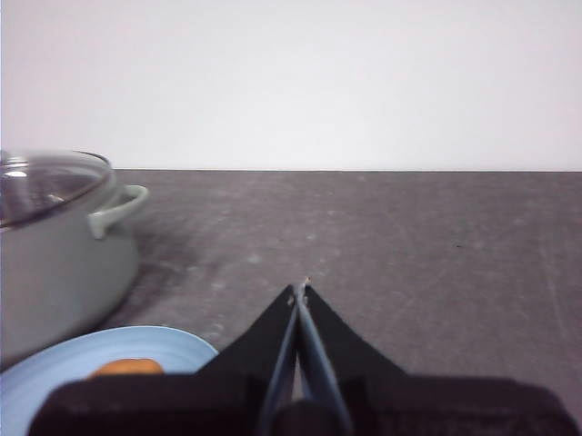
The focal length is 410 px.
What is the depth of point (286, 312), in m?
0.11
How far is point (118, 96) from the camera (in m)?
0.81
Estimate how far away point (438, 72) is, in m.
0.70
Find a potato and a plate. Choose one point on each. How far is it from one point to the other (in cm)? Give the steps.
Potato: at (128, 366), depth ≈ 27.6 cm
Plate: at (54, 371), depth ≈ 33.2 cm
Gap across the image ≈ 8.7 cm
Depth gap = 33.2 - 27.6 = 5.6 cm
Straight-line distance = sqrt(gap across the image^2 + depth gap^2) = sqrt(8.7^2 + 5.6^2) = 10.3 cm
